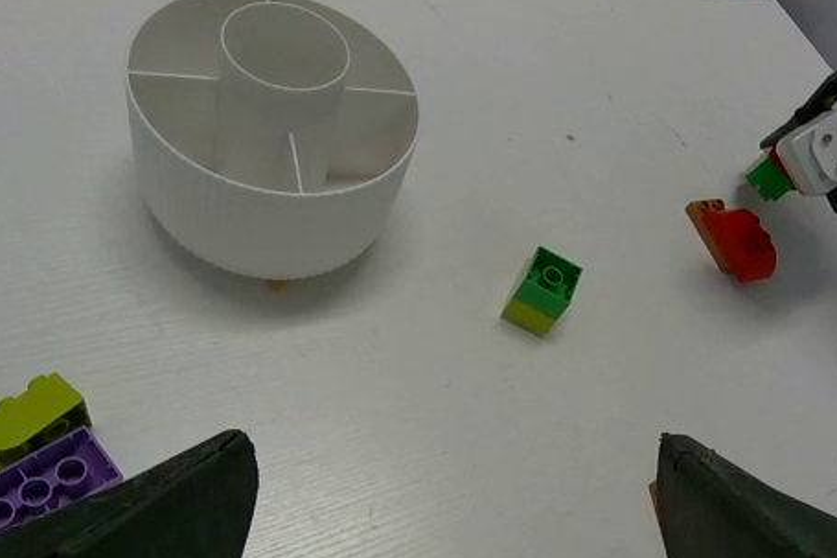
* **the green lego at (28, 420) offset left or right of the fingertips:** 19.4 centimetres to the left
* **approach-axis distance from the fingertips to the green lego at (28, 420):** 9.9 centimetres
